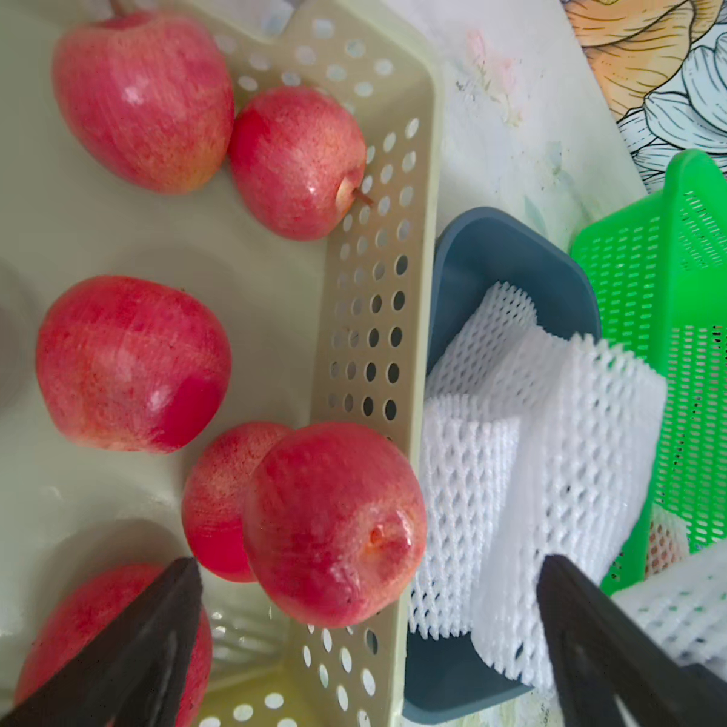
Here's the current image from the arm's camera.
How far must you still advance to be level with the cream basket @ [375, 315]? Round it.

11 cm

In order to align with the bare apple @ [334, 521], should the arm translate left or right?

Left

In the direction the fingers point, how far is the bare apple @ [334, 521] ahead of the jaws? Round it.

2 cm

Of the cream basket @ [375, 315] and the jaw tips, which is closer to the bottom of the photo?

The jaw tips

